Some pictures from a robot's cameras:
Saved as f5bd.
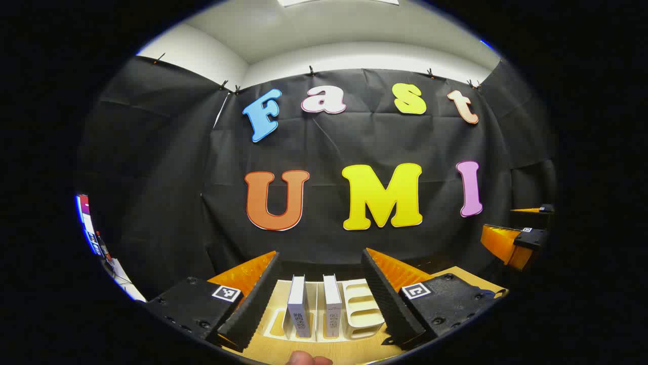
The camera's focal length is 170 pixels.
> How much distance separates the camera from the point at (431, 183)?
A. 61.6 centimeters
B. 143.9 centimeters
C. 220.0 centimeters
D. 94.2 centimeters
A.
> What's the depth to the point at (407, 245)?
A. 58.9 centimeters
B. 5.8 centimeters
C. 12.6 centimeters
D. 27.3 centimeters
A.
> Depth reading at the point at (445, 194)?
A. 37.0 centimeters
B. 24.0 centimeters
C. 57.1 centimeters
C.
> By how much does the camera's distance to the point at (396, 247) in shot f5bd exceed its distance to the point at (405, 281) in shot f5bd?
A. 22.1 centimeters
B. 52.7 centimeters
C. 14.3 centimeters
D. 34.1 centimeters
B.
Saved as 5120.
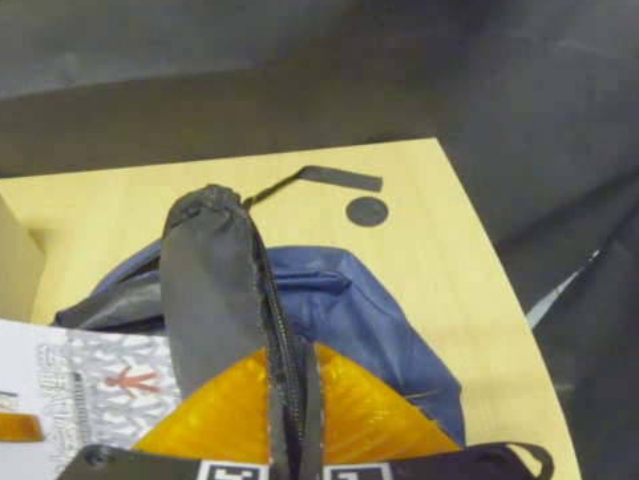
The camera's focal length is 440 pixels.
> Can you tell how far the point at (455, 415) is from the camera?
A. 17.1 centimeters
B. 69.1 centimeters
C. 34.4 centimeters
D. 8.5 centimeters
C.
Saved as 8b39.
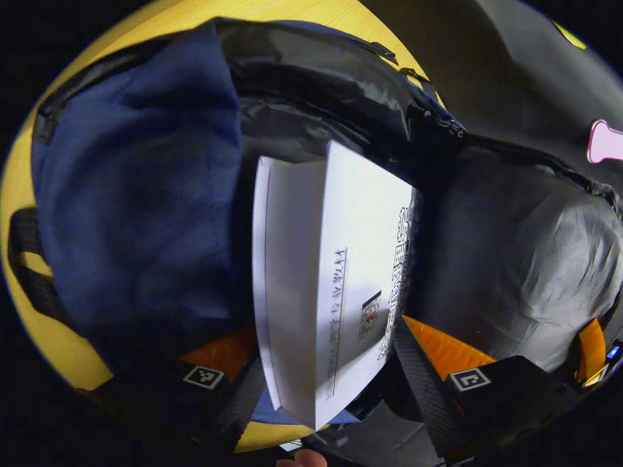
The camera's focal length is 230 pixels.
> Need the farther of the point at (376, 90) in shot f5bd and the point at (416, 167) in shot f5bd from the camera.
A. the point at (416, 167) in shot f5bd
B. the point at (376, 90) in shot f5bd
B.
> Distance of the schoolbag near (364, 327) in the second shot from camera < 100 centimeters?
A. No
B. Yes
B.
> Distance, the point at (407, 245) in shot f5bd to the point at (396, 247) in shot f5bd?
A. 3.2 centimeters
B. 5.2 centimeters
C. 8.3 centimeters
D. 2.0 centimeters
B.
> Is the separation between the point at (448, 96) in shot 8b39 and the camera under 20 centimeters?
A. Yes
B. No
B.
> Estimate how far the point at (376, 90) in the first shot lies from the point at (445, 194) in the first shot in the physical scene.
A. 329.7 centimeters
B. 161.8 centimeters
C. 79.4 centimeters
C.
